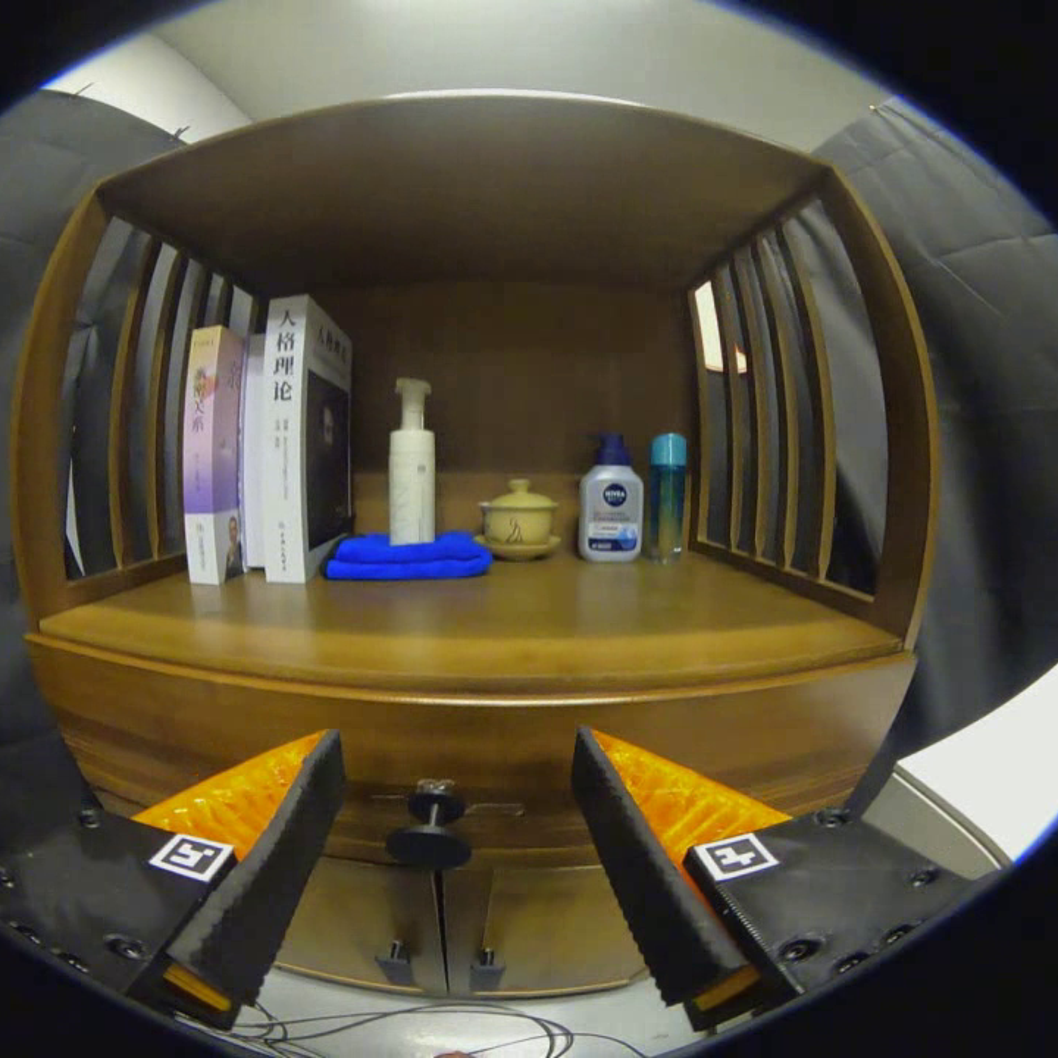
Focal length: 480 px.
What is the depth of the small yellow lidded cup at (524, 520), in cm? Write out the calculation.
Physical size ≈ 6.8 cm
Endpoints: (482, 520), (554, 520)
Size in pixels = 554 - 482 = 72 px
Depth = focal length × physical size / size in pixels = 480 × 6.8 / 72 = 45.3 cm
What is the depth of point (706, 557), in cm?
46.6
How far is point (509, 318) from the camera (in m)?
0.506
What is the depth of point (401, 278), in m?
0.480
